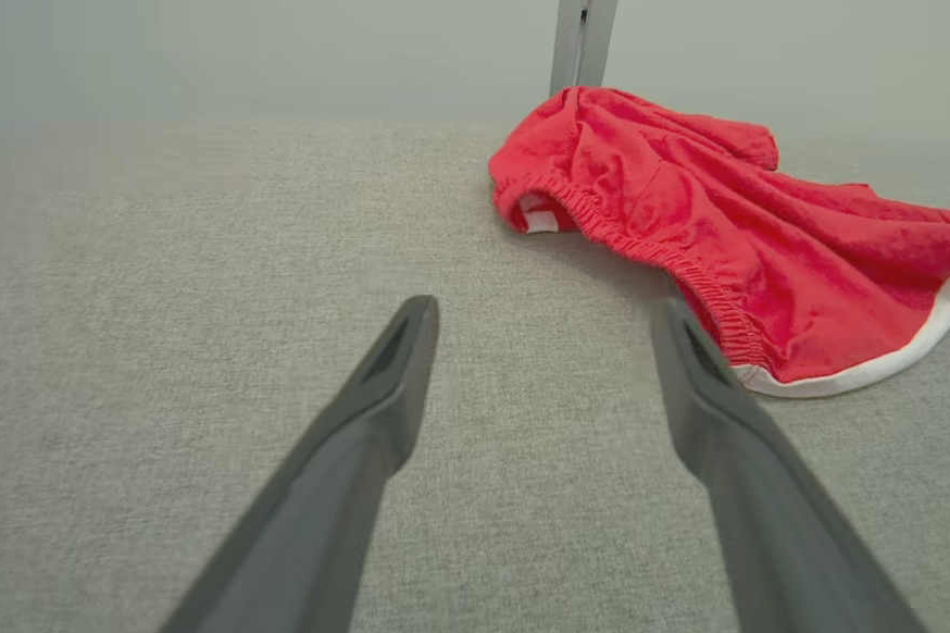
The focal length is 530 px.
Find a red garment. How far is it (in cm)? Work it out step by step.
Position in the image: (829, 274)
Edges: (501, 148), (940, 337)
Size in the image = sqrt((940 - 501)^2 + (337 - 148)^2) = 478 px
Real size: about 25.7 cm
Distance from the camera = focal length * real size / size in the image = 530 * 25.7 / 478 = 28.5 cm
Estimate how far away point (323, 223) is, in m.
0.292
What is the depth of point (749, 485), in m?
0.066
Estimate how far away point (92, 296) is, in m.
0.236
